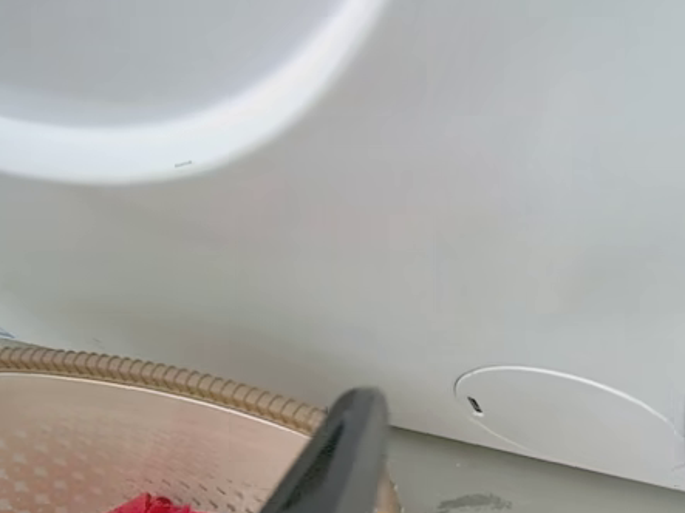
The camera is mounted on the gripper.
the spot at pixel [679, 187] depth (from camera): 8 in.
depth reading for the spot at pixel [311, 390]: 17 in.
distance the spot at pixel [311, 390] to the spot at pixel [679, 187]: 11 in.
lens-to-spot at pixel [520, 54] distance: 7 in.
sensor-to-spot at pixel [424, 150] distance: 9 in.
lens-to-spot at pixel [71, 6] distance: 11 in.
